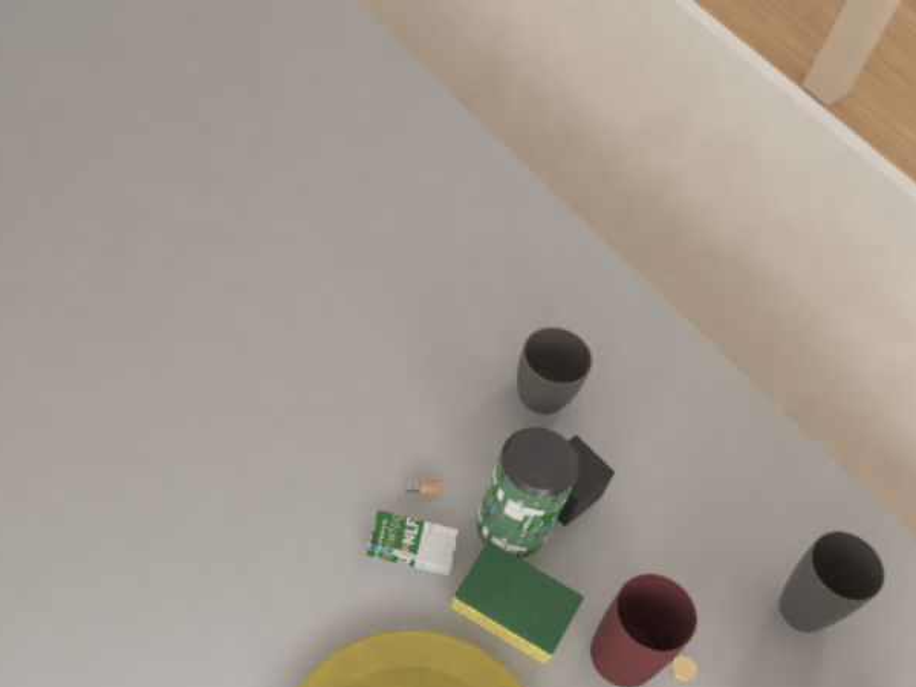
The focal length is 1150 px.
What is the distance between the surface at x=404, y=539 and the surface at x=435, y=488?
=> 6.1 cm.
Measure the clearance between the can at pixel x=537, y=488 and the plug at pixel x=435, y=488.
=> 3.6 cm.
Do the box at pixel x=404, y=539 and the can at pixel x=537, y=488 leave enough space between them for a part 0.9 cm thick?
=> Yes.
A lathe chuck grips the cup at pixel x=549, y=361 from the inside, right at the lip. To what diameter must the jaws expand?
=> 6.3 cm.
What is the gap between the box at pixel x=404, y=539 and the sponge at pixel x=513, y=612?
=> 1.5 cm.
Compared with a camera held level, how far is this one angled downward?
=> 52°.
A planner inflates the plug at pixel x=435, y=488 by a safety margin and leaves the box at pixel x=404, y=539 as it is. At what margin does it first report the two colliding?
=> 2.9 cm.
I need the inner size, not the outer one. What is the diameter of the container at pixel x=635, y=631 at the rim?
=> 6.5 cm.
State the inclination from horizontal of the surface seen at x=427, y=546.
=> 0°.
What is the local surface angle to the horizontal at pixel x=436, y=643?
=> 29°.
